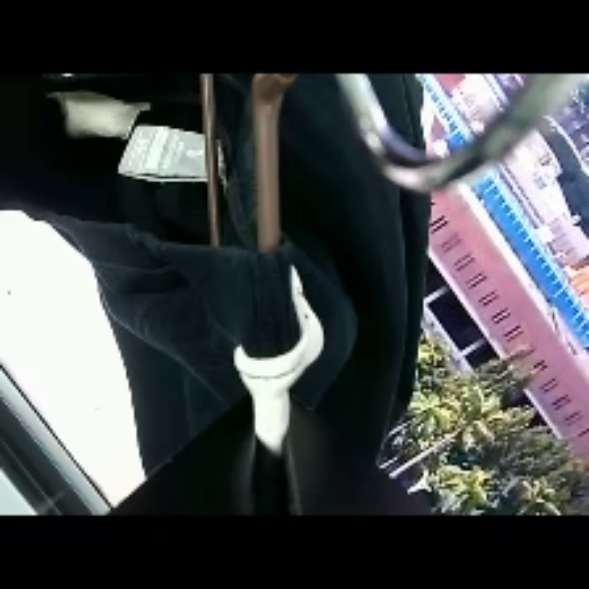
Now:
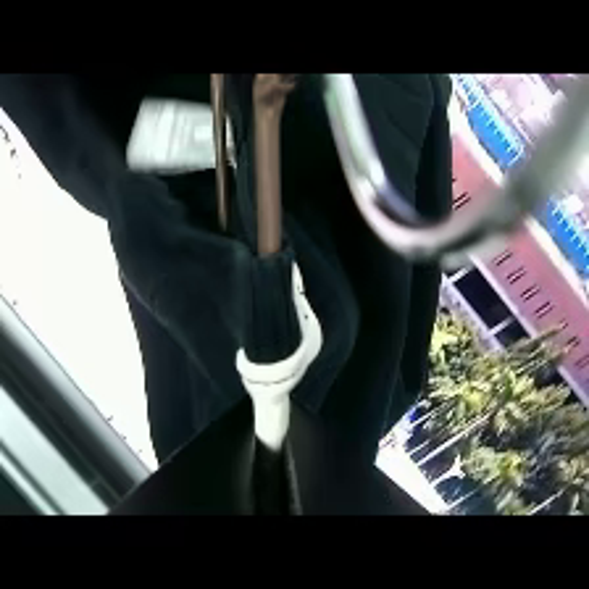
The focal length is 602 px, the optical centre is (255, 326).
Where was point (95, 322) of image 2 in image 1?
[56, 344]
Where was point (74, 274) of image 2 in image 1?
[36, 295]
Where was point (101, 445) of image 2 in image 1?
[56, 471]
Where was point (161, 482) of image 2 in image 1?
on the gripper
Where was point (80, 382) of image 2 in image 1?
[37, 405]
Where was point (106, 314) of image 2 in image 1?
[67, 337]
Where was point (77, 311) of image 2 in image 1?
[37, 332]
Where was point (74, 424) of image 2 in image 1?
[29, 449]
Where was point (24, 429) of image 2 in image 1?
out of view
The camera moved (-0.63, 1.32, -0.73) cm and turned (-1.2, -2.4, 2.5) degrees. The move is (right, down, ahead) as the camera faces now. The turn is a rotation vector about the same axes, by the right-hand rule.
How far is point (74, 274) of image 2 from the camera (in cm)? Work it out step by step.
Same point in image 1: (36, 295)
Lens distortion: small
Corrected for the turn = (36, 295) rotated by (1.2, 2.4, -2.5) degrees = (63, 292)
Parallax in y = 292 − 274 = 18 px
Pixels from centre = 292 − 326 = -34 px
Depth = (focal length × move down − pixels from centre × move ahead) ÷ parallax = (602 × 1.32 − (-34) × (-0.73)) ÷ 18 = (794.64 − 24.82) ÷ 18 = 769.82 ÷ 18 = 42.8 cm
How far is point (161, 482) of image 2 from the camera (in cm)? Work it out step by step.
Same point in image 1: it moves with the camera, so can't triangulate
Depth by eye ≈ 13.7 cm
